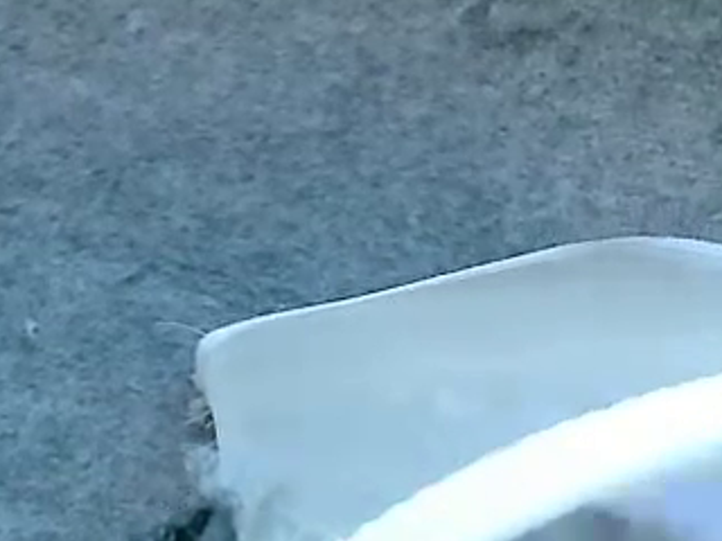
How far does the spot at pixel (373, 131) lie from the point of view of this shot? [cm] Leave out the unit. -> 32.7
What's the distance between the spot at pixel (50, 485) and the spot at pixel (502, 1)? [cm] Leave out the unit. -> 20.8
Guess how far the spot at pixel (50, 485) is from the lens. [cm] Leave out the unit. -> 28.7
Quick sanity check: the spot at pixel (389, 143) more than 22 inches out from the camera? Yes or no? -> no
